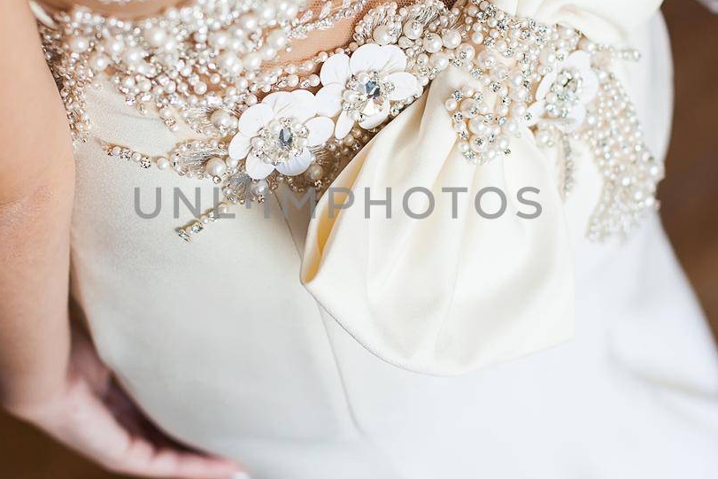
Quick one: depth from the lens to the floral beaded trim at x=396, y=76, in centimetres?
~80.7 centimetres
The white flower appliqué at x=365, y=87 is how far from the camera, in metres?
~0.807 metres
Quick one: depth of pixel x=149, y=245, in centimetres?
~87.2 centimetres
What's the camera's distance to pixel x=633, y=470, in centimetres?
~106.8 centimetres
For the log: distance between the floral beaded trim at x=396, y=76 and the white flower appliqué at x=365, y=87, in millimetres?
~16 millimetres
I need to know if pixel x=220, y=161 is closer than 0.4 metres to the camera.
no
